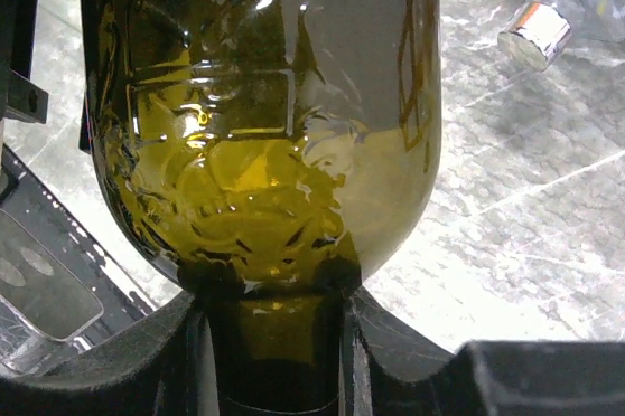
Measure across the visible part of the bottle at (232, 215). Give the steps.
True span ≈ 7.0 cm
Endpoints: (114, 215), (419, 215)
Span in the image = 419 − 114 = 305 px
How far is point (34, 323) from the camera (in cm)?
10.7
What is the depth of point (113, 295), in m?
0.385
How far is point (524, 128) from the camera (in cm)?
34.1
